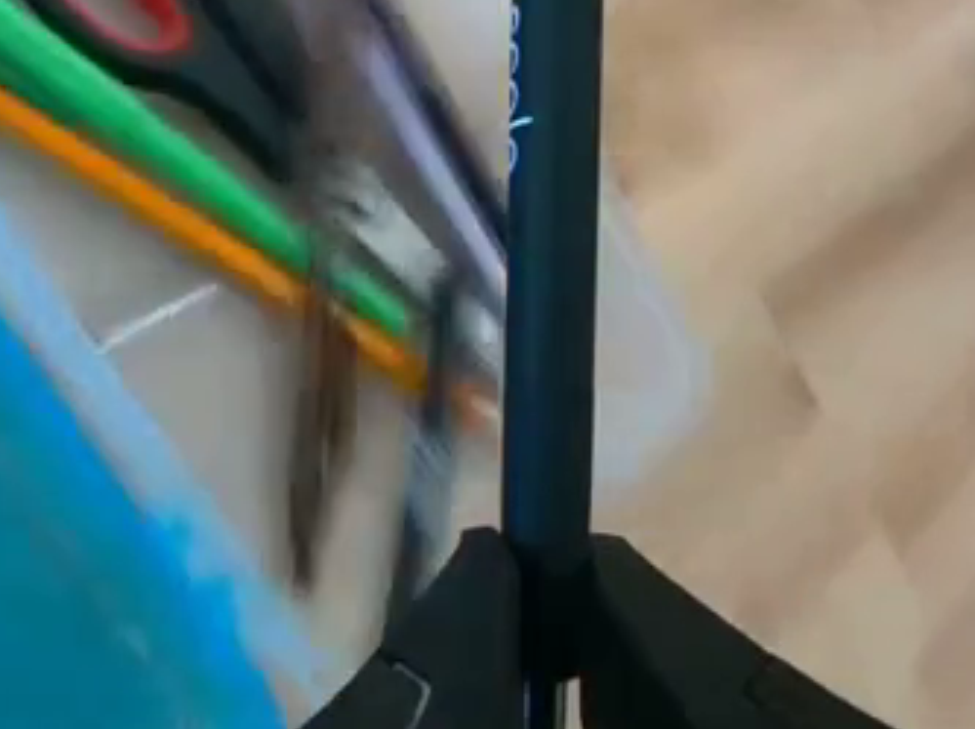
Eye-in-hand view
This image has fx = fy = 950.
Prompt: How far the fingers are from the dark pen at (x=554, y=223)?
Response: 4.0 cm

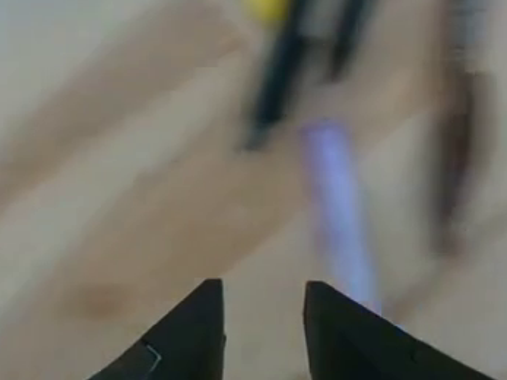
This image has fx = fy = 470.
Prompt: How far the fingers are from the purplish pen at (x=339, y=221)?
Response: 7.9 cm

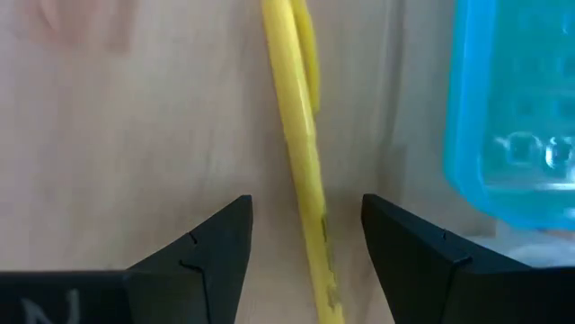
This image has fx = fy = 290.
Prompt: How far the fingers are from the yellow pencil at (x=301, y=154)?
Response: 2.3 cm

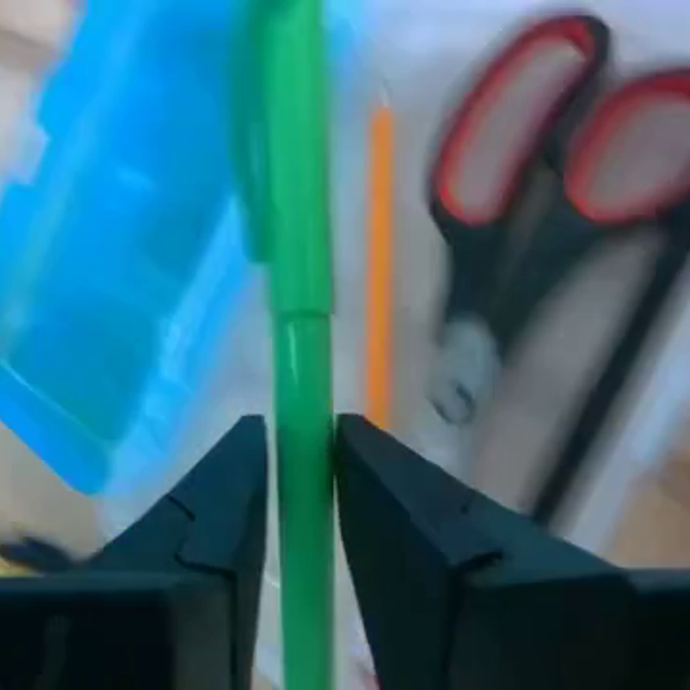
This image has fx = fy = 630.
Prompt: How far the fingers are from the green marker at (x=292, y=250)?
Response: 3.5 cm

